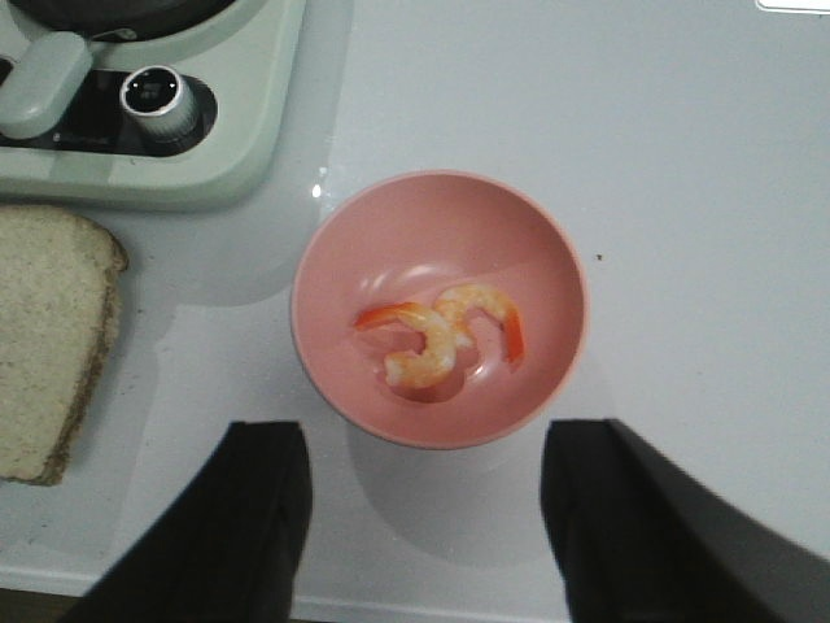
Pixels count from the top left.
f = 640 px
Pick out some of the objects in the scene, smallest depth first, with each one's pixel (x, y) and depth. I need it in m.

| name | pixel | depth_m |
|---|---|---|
| orange shrimp | [428, 367] | 0.318 |
| light green electric stove | [188, 120] | 0.328 |
| bread slice | [60, 306] | 0.329 |
| orange shrimp | [454, 304] | 0.337 |
| pink bowl | [414, 236] | 0.341 |

